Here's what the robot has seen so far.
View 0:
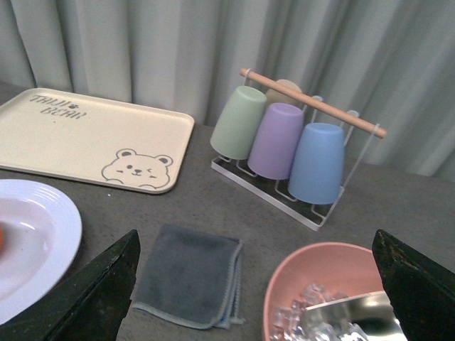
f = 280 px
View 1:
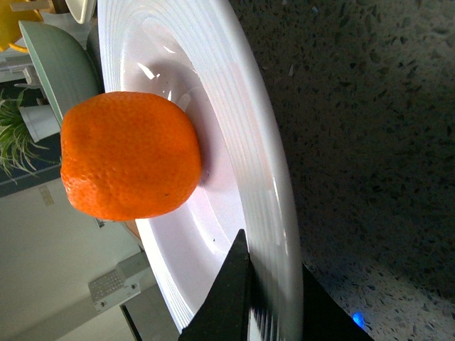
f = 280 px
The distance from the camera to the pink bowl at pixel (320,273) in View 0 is 34 centimetres.
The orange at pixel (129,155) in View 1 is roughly 6 centimetres across.
